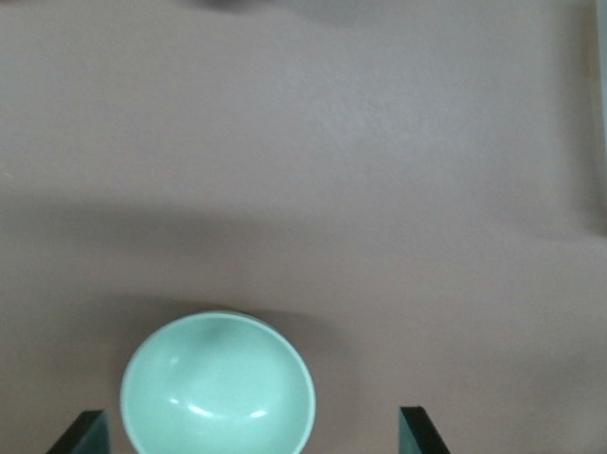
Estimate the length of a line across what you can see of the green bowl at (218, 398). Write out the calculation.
Physical size: about 13.6 cm
Edge pixels: (121, 401), (314, 401)
Apparent size = 314 - 121 = 193 px
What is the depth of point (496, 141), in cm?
36.9
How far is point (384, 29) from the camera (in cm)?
35.5
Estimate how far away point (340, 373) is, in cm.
39.7
